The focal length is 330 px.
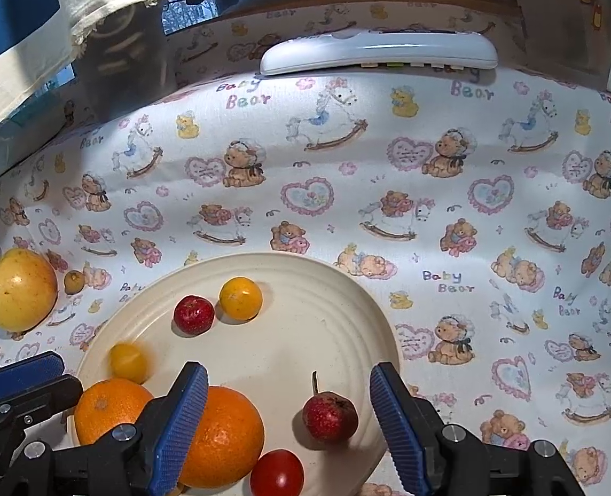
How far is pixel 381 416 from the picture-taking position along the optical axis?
9.6 cm

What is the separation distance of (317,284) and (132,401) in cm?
13.3

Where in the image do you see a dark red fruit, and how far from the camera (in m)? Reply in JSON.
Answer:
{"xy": [329, 416], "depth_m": 0.129}

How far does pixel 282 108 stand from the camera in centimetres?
17.9

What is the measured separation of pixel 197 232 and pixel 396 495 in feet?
0.75

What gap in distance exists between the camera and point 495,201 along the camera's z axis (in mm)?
205

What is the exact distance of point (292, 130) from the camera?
0.19 metres

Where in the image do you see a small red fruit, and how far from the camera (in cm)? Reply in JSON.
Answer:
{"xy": [194, 315], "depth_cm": 20.0}

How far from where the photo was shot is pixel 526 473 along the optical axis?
0.05m

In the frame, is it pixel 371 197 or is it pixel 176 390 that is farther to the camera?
pixel 371 197

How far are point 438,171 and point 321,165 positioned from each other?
77 mm

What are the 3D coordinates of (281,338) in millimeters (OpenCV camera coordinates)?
(-15, 55, 195)

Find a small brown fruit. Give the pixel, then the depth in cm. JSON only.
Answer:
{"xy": [73, 282], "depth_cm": 27.0}

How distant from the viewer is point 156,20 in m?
0.20

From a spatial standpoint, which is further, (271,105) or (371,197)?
(371,197)

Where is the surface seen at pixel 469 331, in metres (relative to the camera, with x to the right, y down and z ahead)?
(0.104, 0.050, 0.183)

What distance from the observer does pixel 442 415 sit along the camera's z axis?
0.14 m

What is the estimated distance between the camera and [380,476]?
0.12 metres

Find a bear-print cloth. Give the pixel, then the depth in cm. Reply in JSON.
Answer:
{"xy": [503, 242], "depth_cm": 22.3}

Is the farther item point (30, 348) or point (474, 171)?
point (30, 348)

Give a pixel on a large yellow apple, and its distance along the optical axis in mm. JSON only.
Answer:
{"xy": [18, 289], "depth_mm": 216}

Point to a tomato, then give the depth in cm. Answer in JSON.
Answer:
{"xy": [276, 477], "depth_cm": 10.9}

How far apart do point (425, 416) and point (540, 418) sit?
0.12 m
